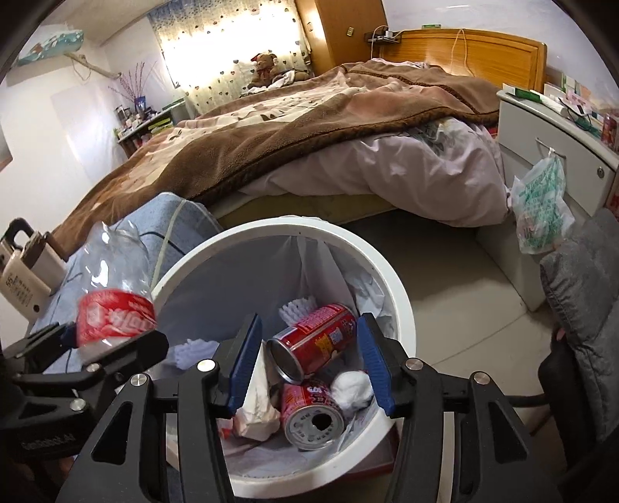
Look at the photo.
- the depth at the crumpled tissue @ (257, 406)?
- 15.9 cm
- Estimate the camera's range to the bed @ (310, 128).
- 48.4 cm
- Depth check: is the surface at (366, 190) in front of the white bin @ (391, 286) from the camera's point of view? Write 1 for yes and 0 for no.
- 0
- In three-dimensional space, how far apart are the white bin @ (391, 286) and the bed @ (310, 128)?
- 45.9 cm
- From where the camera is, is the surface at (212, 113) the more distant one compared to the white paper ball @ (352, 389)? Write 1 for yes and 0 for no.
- 1
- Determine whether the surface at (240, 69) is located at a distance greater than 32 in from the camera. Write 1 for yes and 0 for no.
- 1
